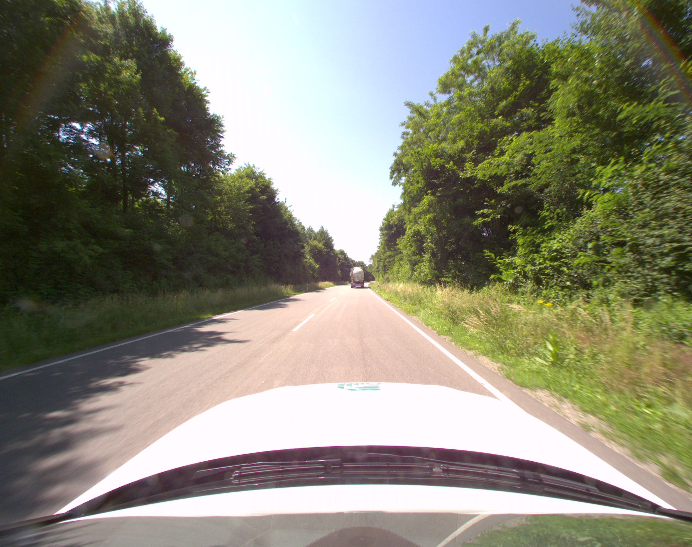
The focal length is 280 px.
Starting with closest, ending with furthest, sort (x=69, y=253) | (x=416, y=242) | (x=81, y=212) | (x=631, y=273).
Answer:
(x=631, y=273)
(x=69, y=253)
(x=81, y=212)
(x=416, y=242)

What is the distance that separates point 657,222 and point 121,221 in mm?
19490

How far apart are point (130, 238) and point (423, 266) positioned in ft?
71.9

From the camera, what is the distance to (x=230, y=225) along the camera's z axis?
3017 centimetres

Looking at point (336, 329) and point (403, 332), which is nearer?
point (403, 332)

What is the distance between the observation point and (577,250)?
7958 millimetres

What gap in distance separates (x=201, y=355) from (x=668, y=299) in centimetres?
966

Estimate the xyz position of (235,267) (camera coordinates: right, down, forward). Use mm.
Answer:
(-11146, -540, 28317)

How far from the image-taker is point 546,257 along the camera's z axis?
933 centimetres

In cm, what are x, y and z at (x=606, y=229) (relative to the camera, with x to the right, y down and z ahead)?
(669, -111, 683)

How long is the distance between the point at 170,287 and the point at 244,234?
50.0 ft

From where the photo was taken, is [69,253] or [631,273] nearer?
[631,273]

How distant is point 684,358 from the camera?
3.58 m

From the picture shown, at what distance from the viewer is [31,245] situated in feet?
35.5

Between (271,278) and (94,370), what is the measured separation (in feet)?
104

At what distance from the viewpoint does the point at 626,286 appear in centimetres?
627

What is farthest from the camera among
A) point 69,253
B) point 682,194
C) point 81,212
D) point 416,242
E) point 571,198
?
point 416,242

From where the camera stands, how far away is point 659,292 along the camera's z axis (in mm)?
5528

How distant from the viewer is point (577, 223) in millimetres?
8371

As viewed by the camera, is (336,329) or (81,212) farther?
(81,212)

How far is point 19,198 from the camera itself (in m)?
9.13

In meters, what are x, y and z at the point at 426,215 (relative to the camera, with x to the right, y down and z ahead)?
(5.06, -3.58, 17.10)

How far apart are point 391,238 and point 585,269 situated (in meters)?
40.3
